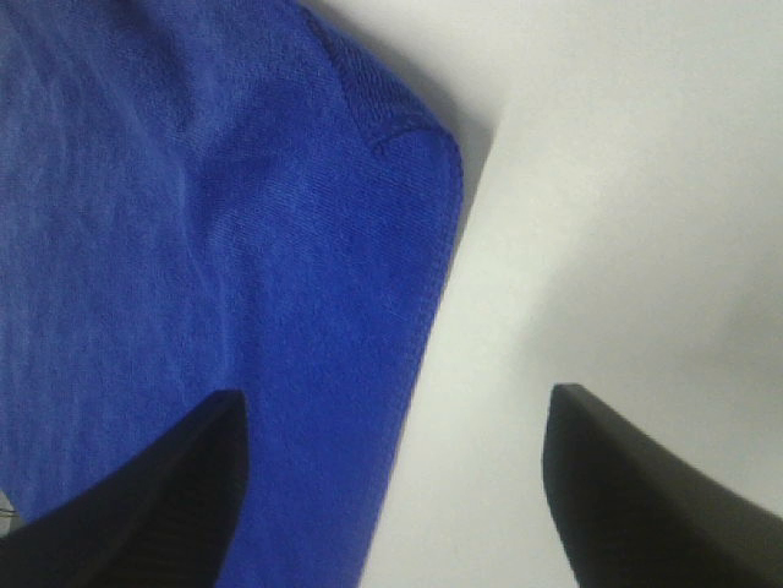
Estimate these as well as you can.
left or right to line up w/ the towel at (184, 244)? Left.
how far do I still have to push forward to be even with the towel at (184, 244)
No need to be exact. Roughly 15 cm.
